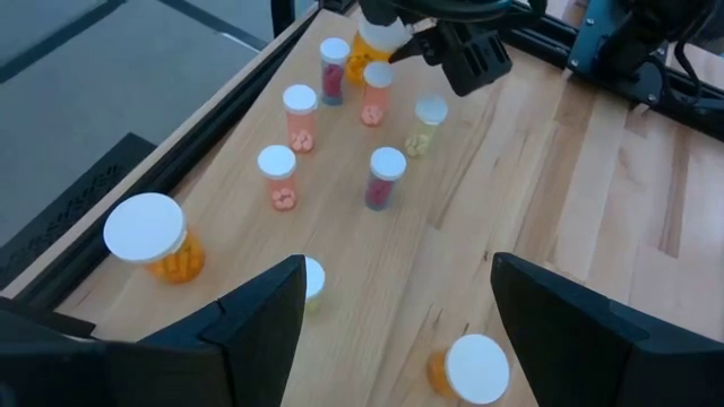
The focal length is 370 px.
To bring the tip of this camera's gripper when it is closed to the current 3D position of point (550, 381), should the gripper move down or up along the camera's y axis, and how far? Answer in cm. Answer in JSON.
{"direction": "down", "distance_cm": 1.9}

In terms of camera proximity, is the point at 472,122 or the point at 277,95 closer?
the point at 277,95

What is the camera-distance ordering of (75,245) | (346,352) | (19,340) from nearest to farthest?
(19,340) → (346,352) → (75,245)

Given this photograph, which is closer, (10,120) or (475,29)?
(475,29)

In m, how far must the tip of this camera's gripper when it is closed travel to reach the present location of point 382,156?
0.176

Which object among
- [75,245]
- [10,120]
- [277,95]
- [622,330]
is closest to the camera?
[622,330]

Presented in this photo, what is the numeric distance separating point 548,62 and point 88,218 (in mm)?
584

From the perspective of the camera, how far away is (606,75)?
484mm

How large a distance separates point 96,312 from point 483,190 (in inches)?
15.00

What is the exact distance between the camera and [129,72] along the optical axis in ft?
4.767

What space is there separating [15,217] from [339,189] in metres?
1.351

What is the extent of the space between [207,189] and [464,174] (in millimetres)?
265

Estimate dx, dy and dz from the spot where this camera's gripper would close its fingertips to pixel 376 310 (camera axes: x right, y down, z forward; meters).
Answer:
(-0.002, 0.061, 0.175)

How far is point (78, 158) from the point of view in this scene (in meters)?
1.256

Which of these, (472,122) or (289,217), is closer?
(289,217)

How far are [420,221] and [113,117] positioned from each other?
1462 mm

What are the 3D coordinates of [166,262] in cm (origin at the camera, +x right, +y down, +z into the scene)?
(-13.5, 3.8, 24.7)

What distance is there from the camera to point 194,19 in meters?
1.632

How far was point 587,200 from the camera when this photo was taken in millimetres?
414

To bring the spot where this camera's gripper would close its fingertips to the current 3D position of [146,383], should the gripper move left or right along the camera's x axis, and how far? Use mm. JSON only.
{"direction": "left", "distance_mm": 35}

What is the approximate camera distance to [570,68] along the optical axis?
485mm

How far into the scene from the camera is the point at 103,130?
1.316 meters

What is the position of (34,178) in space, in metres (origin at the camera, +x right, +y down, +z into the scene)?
(-1.103, -0.097, 1.207)

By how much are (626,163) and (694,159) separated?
4.03 inches

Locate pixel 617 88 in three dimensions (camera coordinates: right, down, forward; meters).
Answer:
(0.331, -0.156, 0.478)

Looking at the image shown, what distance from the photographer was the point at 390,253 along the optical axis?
1.009ft

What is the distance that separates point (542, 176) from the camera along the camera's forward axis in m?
0.422
